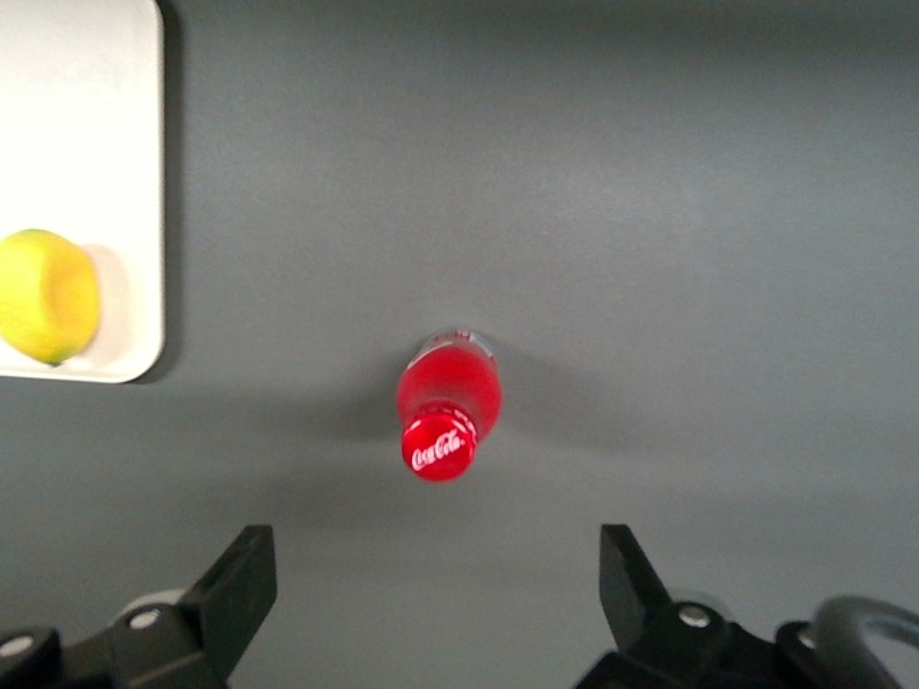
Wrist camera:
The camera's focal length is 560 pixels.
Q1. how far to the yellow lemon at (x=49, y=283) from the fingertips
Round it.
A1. ~0.30 m

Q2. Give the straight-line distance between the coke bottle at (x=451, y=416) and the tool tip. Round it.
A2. ~0.05 m

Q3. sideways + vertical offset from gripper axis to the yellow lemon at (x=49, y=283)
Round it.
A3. left 0.24 m and up 0.07 m

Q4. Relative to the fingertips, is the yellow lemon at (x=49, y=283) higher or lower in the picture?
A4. higher

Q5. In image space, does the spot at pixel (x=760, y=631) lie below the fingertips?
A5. yes

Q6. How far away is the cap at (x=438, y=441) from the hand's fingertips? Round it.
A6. ~0.05 m

